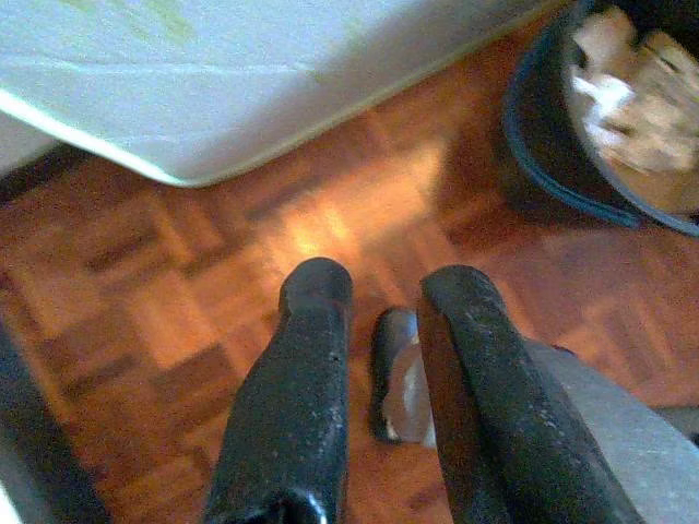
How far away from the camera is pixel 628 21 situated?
0.475m

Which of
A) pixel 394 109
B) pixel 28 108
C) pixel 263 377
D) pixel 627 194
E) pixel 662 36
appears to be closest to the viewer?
pixel 263 377

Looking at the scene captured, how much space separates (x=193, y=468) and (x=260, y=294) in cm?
27.3

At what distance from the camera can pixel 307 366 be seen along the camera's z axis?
0.063 m

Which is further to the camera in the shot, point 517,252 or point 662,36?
point 517,252

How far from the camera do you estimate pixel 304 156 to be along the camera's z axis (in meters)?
0.639

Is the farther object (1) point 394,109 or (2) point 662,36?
(1) point 394,109

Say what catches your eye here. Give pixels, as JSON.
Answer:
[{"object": "bin", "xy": [546, 131]}]

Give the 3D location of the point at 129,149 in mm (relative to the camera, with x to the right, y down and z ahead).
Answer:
(-204, -105, 409)

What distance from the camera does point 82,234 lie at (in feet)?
2.091

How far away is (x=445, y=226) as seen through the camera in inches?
25.01

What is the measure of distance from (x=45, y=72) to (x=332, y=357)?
0.995 feet

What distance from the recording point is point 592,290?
0.639 metres

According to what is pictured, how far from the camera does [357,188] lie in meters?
0.638

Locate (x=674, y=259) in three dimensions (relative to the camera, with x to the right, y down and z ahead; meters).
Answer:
(0.475, -0.005, 0.643)

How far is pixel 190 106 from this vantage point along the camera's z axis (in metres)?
0.393

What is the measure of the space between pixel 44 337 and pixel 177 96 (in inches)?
19.00

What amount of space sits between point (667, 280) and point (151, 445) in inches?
31.25
